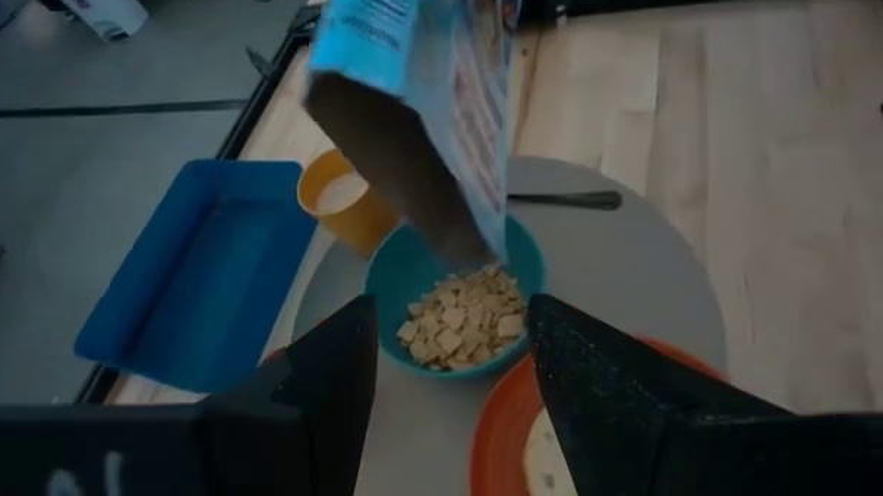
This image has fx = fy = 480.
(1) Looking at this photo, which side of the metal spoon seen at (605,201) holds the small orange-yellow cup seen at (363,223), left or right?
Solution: Left.
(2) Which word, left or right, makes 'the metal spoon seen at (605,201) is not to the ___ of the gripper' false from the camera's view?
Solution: Right.
